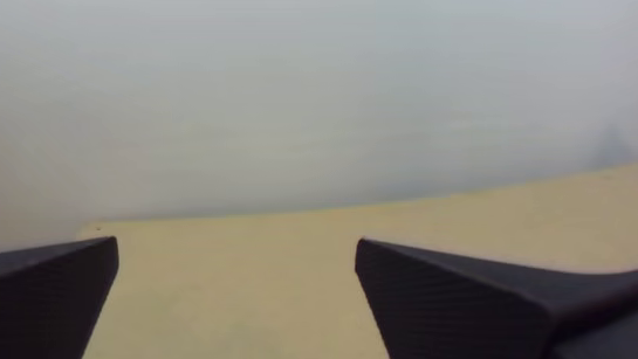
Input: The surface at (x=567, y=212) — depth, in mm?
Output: Close to 466 mm.
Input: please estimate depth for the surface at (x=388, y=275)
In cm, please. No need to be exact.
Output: Depth: 10 cm.
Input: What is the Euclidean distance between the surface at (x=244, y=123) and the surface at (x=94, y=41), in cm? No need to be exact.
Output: Roughly 25 cm.
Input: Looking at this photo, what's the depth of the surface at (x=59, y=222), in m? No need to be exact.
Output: 0.54 m or so.
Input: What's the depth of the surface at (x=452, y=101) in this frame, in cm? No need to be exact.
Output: Estimated at 62 cm.
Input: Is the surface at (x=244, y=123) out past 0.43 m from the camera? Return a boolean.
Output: True
